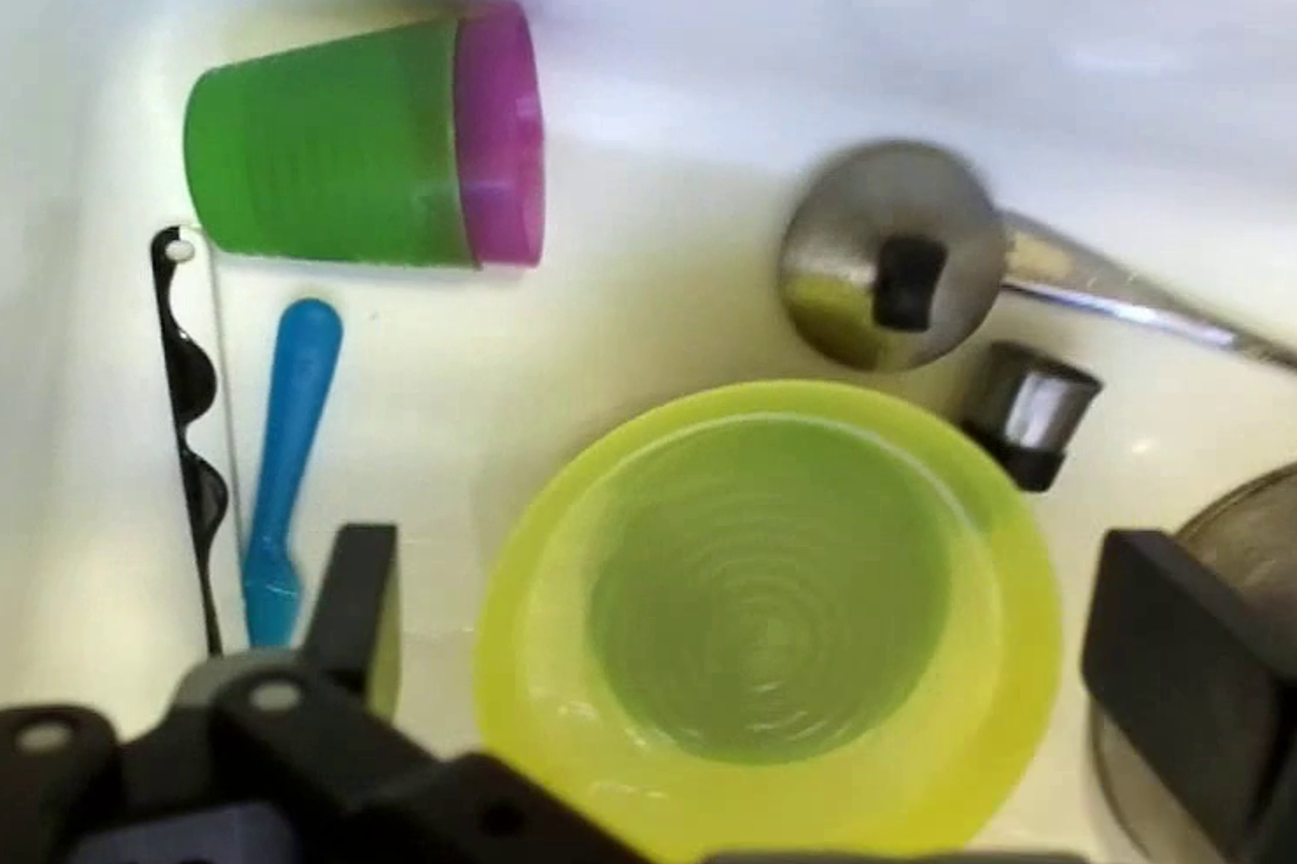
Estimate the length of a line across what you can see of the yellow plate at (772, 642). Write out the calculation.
True size ≈ 17.5 cm
Edges: (479, 637), (1055, 606)
Size in the image = √((1055 − 479)² + (637 − 606)²) = 577 px
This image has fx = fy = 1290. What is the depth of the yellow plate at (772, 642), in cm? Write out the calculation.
Distance = focal length × true size / size in the image = 1290 × 17.5 / 577 = 39.1 cm
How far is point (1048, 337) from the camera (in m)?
0.44
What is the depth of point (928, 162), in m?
0.42
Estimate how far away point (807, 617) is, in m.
0.42
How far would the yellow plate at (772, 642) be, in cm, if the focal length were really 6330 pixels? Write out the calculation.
Distance = focal length × true size / size in the image = 6330 × 17.5 / 577 = 192.0 cm
